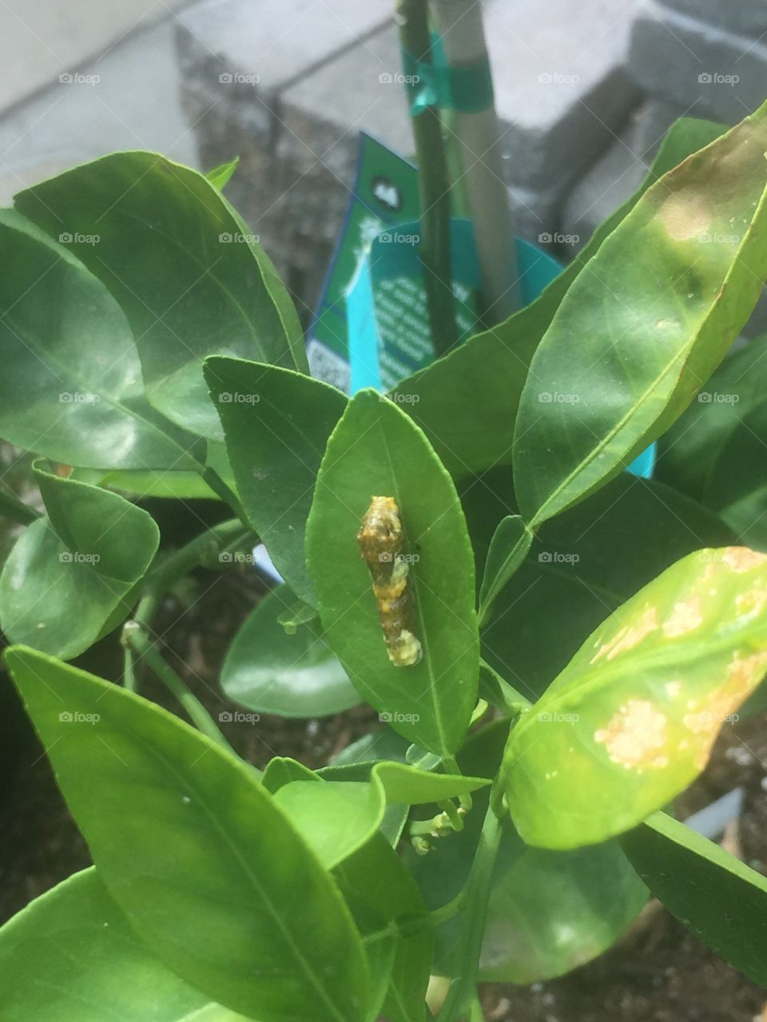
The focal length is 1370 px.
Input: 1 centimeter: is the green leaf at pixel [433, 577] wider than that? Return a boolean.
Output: True
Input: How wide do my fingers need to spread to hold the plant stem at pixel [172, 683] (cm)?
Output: 0.4
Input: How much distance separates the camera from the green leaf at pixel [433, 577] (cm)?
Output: 26.2
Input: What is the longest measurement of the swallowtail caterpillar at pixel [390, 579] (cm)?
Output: 3.3
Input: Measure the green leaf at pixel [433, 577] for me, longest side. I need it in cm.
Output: 7.0
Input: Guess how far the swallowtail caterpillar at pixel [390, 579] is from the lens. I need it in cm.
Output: 26.1
